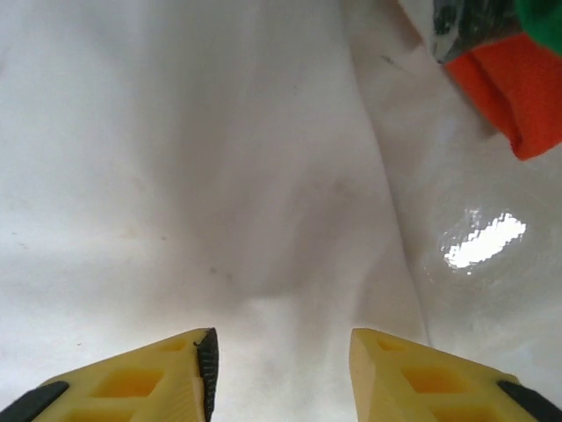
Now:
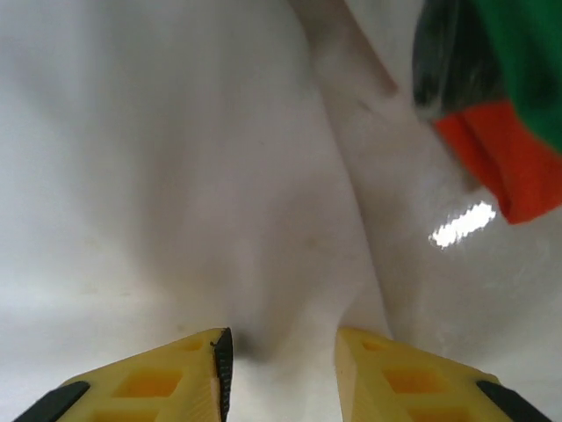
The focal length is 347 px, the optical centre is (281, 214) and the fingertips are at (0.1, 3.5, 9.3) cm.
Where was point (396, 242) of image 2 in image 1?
[417, 189]
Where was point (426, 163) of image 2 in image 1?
[444, 111]
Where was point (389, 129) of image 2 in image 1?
[409, 81]
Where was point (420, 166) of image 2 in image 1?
[438, 115]
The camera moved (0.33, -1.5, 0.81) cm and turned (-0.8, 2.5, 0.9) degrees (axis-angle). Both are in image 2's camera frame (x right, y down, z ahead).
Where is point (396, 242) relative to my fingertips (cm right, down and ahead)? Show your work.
Same point in image 1: (417, 189)
Lens distortion: small
Corrected for the turn = (417, 189) rotated by (0.8, -2.5, -0.9) degrees = (400, 183)
Parallax in y = 183 - 242 = -59 px
Pixels from centre = 183 - 214 = -31 px
Depth = (focal length * move down - pixels from centre * move ahead) / parallax = (347 * (-1.5) - (-31) * 0.81) / (-59) = (-520.5 - (-25.11)) / (-59) = -495.39 / (-59) = 8.4 cm
Right of the camera = (x - centre x) * depth / focal length = (396 - 281) * 8.4 / 347 = 2.8 cm
Down from the camera = (y - centre y) * depth / focal length = (242 - 214) * 8.4 / 347 = 0.7 cm
Offset = (right, down, depth) - fingertips = (2.8, 0.7, 8.4) - (0.1, 3.5, 9.3) = (2.7, -2.8, -0.9) cm
Between the fingers? no
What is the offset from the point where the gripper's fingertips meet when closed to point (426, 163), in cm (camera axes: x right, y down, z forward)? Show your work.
Same point in image 1: (444, 111)
Lens distortion: small
Corrected for the turn = (444, 111) rotated by (0.8, -2.5, -0.9) degrees = (425, 105)
Parallax in y = 105 - 163 = -58 px
Pixels from centre = 105 - 214 = -109 px
Depth = (focal length * move down - pixels from centre * move ahead) / parallax = (347 * (-1.5) - (-109) * 0.81) / (-58) = (-520.5 - (-88.29)) / (-58) = -432.21 / (-58) = 7.5 cm
Right of the camera = (x - centre x) * depth / focal length = (426 - 281) * 7.5 / 347 = 3.1 cm
Down from the camera = (y - centre y) * depth / focal length = (163 - 214) * 7.5 / 347 = -1.1 cm
Offset = (right, down, depth) - fingertips = (3.1, -1.1, 7.5) - (0.1, 3.5, 9.3) = (3.0, -4.6, -1.8) cm
Between the fingers? no
